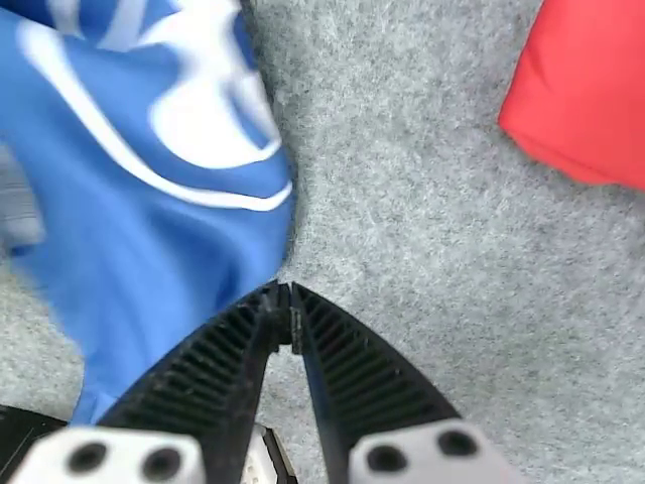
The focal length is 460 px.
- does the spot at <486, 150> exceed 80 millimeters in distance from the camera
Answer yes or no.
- Yes.
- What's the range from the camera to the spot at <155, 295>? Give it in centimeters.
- 21.5 centimeters.
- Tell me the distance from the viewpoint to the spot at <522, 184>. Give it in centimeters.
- 18.1 centimeters.
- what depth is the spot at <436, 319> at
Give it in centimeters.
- 21.8 centimeters.
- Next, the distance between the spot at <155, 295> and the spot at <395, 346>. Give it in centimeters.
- 11.9 centimeters.
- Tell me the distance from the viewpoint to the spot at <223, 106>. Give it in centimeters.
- 16.8 centimeters.
